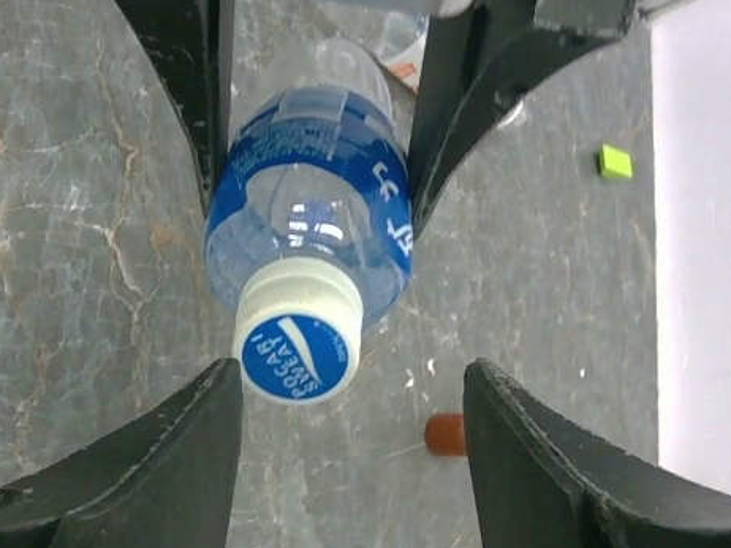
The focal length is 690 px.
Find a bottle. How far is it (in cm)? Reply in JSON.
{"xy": [309, 243], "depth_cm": 17.8}
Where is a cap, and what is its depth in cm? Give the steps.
Pixel: (299, 311)
Edges: (292, 402), (305, 257)
Size in the image = sqrt((305 - 292)^2 + (402 - 257)^2) = 146 px
Physical size ≈ 3.4 cm
Distance from the camera = focal length * physical size / size in the image = 690 * 3.4 / 146 = 16.1 cm
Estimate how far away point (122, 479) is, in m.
0.082
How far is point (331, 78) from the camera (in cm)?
24.2
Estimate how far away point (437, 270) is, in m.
0.503
